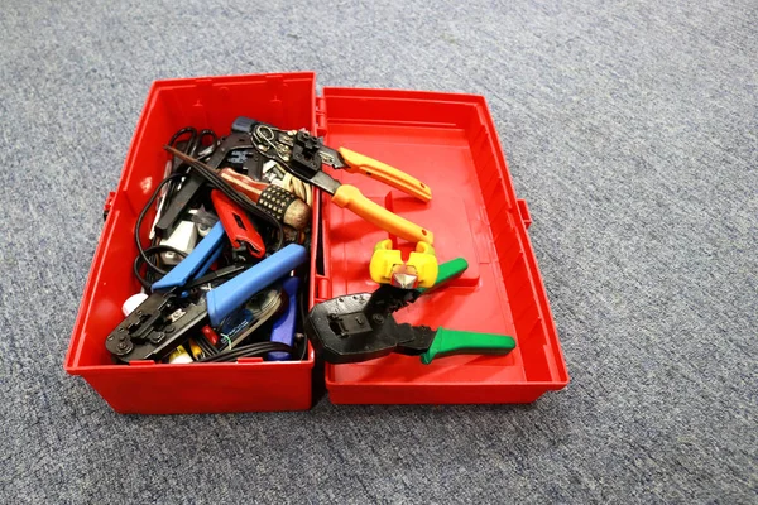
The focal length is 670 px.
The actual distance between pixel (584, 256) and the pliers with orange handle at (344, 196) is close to 29 centimetres.
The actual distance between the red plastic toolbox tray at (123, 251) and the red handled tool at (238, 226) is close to 10 centimetres.
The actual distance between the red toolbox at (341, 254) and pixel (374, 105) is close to 18 centimetres.
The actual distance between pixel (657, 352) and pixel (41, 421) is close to 58 centimetres.
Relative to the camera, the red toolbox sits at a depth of 64 centimetres.
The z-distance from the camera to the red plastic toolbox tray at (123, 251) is 59 centimetres.
